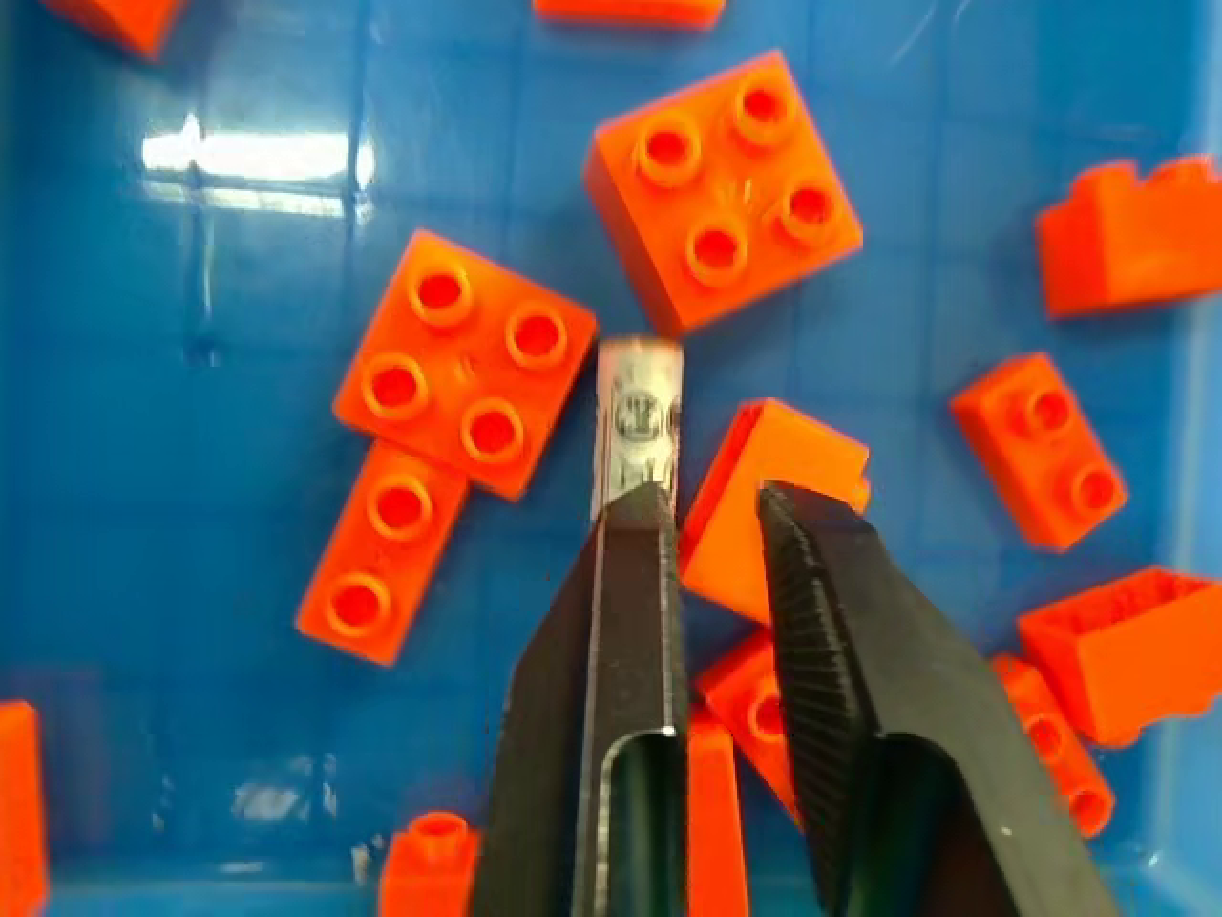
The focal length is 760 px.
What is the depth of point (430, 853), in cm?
12.8
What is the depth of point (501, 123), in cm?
13.2
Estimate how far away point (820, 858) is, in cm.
6.9
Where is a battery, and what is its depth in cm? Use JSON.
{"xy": [634, 415], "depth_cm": 12.5}
